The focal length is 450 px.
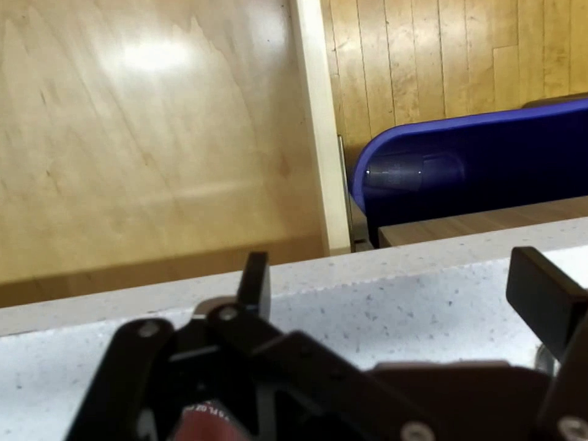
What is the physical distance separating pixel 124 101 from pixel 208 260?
5.22 inches

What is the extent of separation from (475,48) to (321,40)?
895 mm

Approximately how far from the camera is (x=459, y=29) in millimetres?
968

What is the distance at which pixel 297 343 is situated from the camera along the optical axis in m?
0.094

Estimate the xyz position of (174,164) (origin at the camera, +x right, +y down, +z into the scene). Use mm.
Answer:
(-89, -42, 335)

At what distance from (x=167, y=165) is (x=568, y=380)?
0.302 m

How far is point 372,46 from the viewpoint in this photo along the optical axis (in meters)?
0.973

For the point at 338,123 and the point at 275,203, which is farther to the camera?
the point at 338,123

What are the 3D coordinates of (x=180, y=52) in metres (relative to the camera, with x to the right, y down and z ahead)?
(-0.079, -0.118, 0.314)

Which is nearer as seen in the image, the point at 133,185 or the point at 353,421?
the point at 353,421

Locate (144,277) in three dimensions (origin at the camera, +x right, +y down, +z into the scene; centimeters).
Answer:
(-11.8, 4.5, 35.7)

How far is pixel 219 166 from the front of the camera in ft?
1.103

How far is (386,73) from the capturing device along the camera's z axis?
98.9cm

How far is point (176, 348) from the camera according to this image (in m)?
0.108

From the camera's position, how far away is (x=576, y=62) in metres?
0.996

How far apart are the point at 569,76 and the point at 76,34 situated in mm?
1063

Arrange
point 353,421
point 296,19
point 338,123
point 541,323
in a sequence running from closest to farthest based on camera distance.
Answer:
point 353,421
point 541,323
point 296,19
point 338,123

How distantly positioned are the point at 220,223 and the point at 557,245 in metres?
0.230

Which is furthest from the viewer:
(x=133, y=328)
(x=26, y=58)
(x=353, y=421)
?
(x=26, y=58)

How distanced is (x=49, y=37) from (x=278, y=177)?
0.183 m

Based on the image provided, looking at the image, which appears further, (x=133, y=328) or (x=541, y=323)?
(x=541, y=323)

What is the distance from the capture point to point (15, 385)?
20.6 centimetres

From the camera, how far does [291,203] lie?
345 mm
